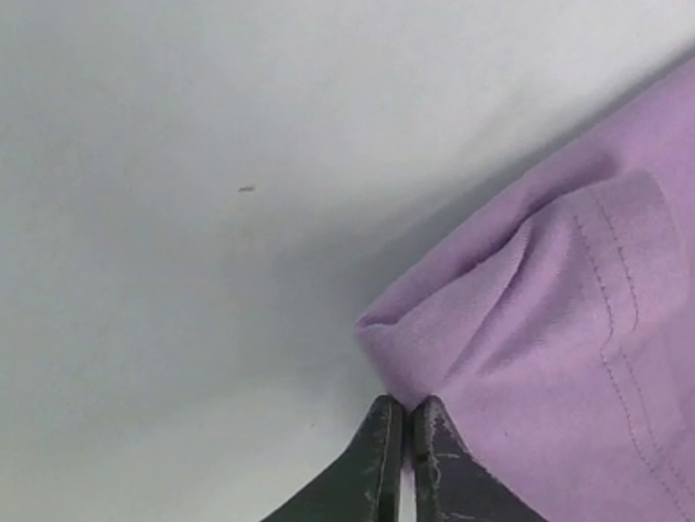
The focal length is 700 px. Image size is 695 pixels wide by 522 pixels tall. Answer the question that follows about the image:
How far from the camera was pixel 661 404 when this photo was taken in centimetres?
18.7

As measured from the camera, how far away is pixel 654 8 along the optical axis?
0.169 metres

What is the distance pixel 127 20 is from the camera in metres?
0.130

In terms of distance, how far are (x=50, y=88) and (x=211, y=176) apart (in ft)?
0.102

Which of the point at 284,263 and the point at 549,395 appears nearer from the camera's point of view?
the point at 284,263

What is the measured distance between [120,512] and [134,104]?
83mm

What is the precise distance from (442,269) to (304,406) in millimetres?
45

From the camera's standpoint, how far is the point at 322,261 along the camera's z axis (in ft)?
0.494

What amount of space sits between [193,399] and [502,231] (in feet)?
0.262

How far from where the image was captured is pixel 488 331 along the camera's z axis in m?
0.159

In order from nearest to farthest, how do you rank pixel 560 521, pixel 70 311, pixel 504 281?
1. pixel 70 311
2. pixel 504 281
3. pixel 560 521

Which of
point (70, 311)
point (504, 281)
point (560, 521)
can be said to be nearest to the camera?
point (70, 311)

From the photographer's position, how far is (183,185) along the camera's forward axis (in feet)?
0.453

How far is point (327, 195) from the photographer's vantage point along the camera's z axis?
0.149 m

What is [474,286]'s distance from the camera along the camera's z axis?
0.509ft

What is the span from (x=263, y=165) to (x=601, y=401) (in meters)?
0.109

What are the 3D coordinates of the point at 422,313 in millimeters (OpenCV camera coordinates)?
(17, 12, 152)

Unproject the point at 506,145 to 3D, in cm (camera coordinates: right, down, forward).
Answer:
(3.8, -2.7, 16.2)

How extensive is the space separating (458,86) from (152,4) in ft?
0.212

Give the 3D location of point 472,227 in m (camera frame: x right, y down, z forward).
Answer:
(0.029, -0.008, 0.158)

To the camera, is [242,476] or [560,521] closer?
[242,476]

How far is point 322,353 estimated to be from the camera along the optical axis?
0.154m

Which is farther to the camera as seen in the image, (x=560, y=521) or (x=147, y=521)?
(x=560, y=521)
